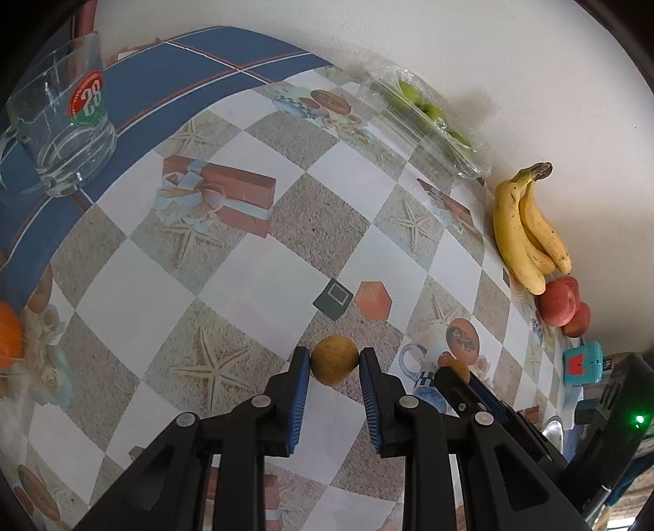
- What depth does the camera see the small round brownish-yellow fruit at pixel <335, 360> at? A rough figure will do. Tell me briefly.
- 12 centimeters.
- Distance, the small round brownish-yellow fruit at pixel <335, 360> to the checkered tablecloth at pixel <254, 262>? A rough figure will do. Tell me briefly.
- Around 8 centimeters.
- Roughly how far is the spot at pixel <340, 173> from the spot at pixel <184, 141> in the actual scene? A rough figure will do. Tell me briefly.
- 13 centimeters
- Where along the depth axis is the checkered tablecloth at pixel <254, 262>, counting from the camera? A rough figure will do. Tell me briefly.
- It's 15 centimeters away.
- Please tell me the depth of the spot at pixel <443, 220> as seen from the camera. A rough figure will do. Tell me briefly.
- 24 centimeters or so.
- Guess how far the spot at pixel <386, 484> is from the lens. A rough figure will do. Tell me briefly.
- 14 centimeters from the camera.
- What's farther from the viewpoint: the spot at pixel <451, 375> or the spot at pixel <395, 164>? Tell me briefly.
- That would be the spot at pixel <395, 164>.
